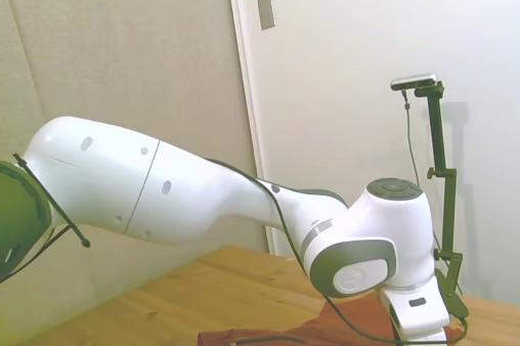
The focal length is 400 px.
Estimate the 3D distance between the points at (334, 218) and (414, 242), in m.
0.103
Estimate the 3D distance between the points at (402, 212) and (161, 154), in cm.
28.1
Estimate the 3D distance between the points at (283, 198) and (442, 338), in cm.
27.5
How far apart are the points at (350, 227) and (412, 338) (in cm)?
16.8
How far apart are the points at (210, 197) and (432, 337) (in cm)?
33.3
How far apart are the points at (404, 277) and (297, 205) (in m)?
0.174
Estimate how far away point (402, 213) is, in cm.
48.1
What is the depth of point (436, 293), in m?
0.532
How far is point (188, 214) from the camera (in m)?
0.401
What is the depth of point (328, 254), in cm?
48.0
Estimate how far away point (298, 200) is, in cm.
57.6
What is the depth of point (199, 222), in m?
0.414
